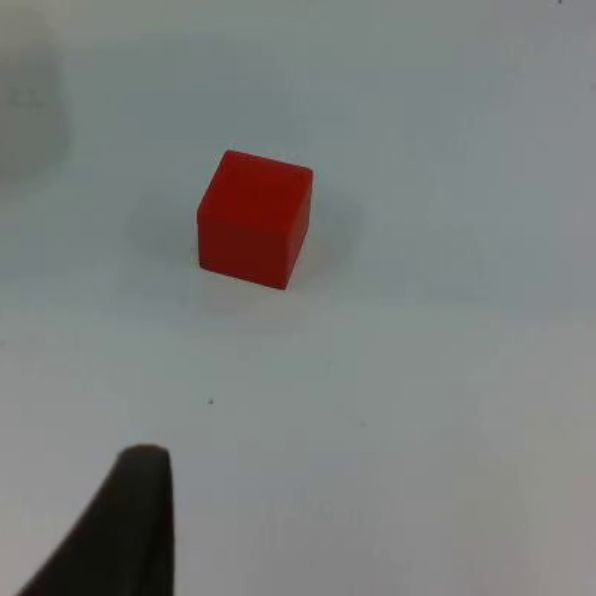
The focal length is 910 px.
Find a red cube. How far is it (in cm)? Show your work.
Position in the image: (254, 206)
Endpoints: (238, 277), (267, 160)
Apparent size = sqrt((267 - 238)^2 + (277 - 160)^2) = 121 px
Real size ≈ 6.3 cm
Distance from the camera = focal length * real size / apparent size = 910 * 6.3 / 121 = 47.4 cm
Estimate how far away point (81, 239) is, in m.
0.51
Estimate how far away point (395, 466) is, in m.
0.42
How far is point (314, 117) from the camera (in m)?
0.57
